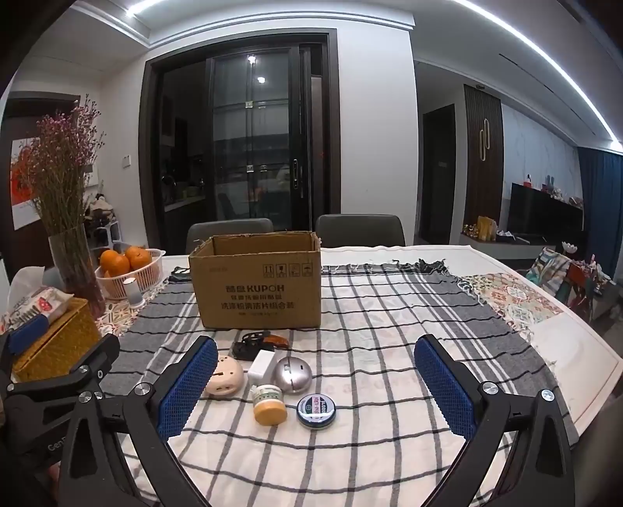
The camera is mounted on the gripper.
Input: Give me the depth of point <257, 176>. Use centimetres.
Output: about 163.8 centimetres
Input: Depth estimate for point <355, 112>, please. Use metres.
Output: about 1.385 metres
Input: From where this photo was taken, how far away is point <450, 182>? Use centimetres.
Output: about 268.1 centimetres
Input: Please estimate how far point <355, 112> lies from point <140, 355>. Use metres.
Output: about 1.724 metres
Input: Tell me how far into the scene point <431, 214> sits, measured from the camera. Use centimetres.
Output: about 326.1 centimetres
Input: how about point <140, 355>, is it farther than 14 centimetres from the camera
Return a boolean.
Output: true
